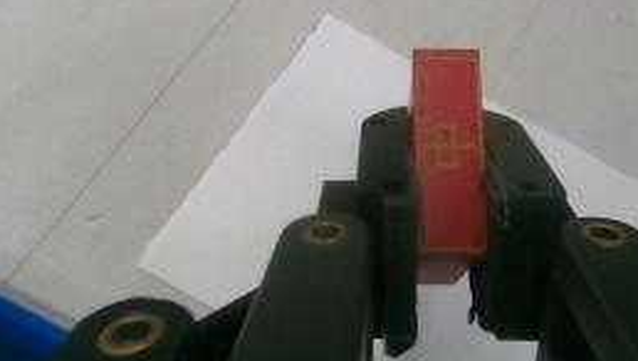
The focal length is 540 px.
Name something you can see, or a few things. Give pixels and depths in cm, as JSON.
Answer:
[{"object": "small red block", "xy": [448, 169], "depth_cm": 8.8}]

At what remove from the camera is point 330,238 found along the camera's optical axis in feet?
0.237

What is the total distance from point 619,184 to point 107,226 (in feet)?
0.525

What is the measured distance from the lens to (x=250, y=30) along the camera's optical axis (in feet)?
0.621

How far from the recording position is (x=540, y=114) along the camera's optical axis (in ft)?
0.576

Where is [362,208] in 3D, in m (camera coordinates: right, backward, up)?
(0.007, -0.080, -0.004)

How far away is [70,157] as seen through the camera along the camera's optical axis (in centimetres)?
17.4

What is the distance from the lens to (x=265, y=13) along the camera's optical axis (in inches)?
7.55

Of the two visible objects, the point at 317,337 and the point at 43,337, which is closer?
the point at 317,337

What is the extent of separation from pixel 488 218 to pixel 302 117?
102mm

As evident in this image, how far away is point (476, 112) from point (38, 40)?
15.6 centimetres

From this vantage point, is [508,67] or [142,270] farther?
[508,67]

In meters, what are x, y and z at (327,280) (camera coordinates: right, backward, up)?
(0.001, -0.063, -0.012)

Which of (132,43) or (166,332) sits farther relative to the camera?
(132,43)

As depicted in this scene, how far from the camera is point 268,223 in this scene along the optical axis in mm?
164

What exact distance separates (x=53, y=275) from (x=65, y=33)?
3.16 inches

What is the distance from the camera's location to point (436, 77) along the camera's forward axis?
0.089 m

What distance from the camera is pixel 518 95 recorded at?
178 mm
